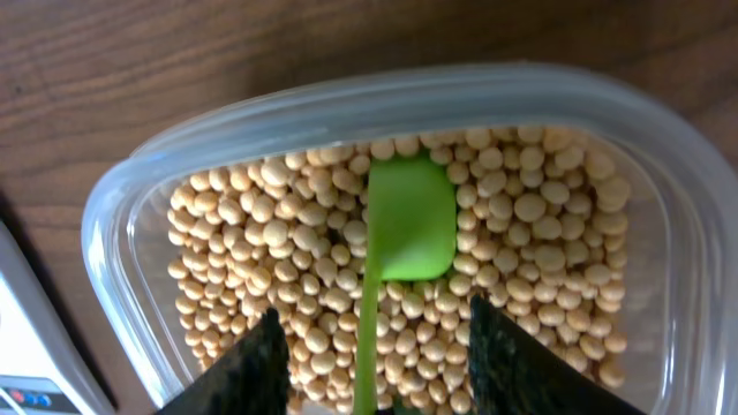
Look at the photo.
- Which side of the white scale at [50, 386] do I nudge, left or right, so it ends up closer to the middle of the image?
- left
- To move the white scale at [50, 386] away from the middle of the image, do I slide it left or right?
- left
